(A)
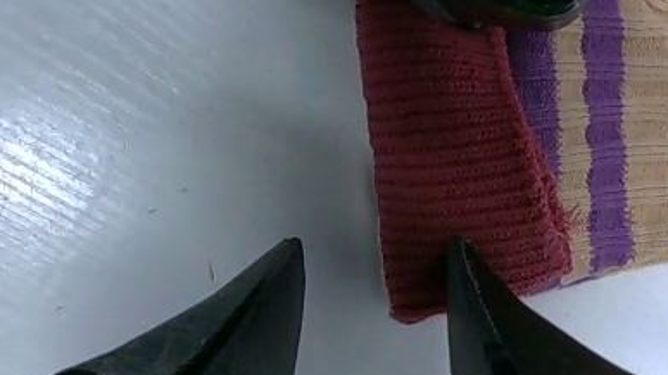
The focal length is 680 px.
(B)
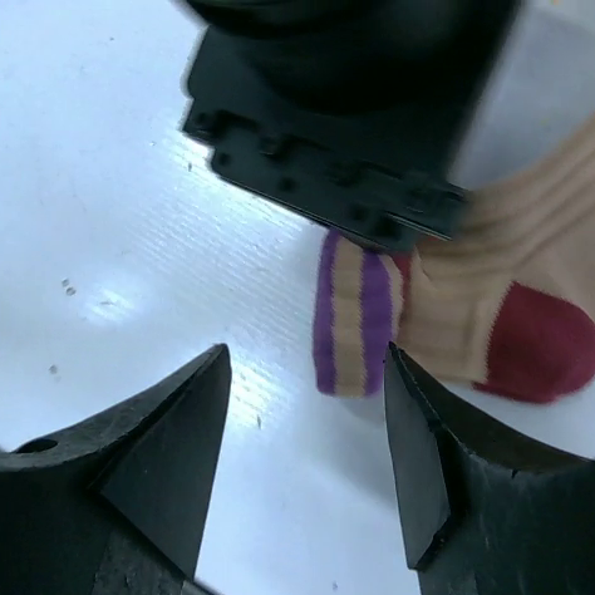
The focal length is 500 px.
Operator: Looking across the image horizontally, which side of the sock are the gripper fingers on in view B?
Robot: left
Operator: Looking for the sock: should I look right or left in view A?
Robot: right
